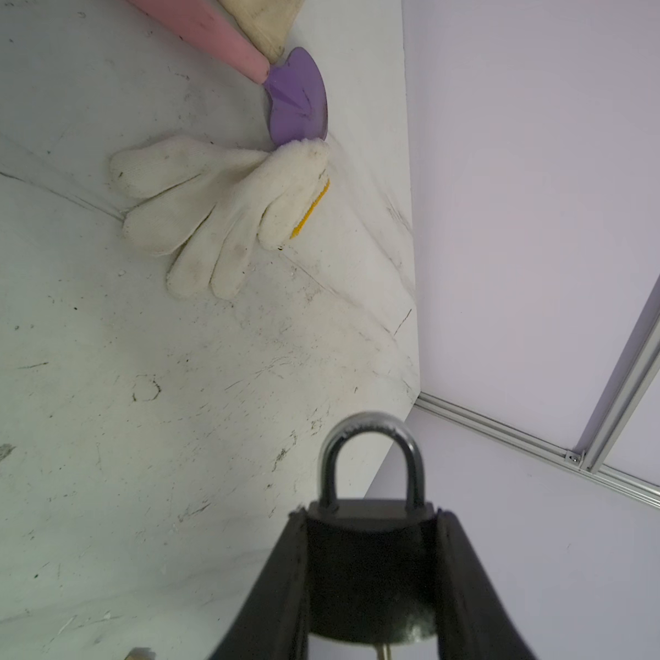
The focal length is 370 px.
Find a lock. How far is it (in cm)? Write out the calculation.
Pixel: (370, 539)
Edge pixels: (307, 528), (435, 528)
Apparent span = 435 - 307 = 128 px
Actual span ≈ 3.1 cm
Distance = focal length · actual span / apparent span = 370 · 3.1 / 128 = 9.0 cm
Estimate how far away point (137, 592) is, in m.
0.316
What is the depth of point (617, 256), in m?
0.507
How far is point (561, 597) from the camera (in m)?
0.659
